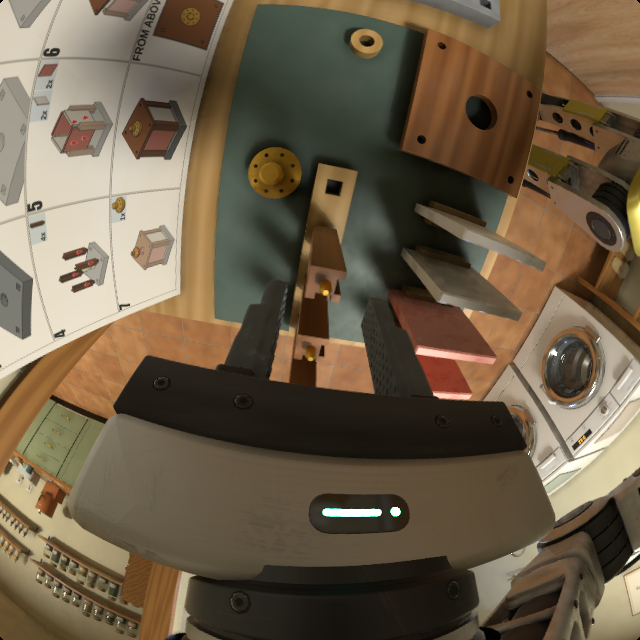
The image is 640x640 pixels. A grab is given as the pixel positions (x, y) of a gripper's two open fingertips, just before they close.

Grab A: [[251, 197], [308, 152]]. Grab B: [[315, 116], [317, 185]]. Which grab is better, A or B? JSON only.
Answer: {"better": "A", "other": "misses"}

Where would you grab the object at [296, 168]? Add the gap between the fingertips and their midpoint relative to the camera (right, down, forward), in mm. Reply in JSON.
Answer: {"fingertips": [[271, 138], [281, 206]], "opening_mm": 76, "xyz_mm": [-45, -153, 251]}

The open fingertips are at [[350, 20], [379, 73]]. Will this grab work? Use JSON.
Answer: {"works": true}

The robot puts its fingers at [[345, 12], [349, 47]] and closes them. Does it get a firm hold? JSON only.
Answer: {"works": false, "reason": "finger_hits_object"}

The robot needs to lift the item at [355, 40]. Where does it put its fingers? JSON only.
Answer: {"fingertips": [[339, 37], [389, 54]]}

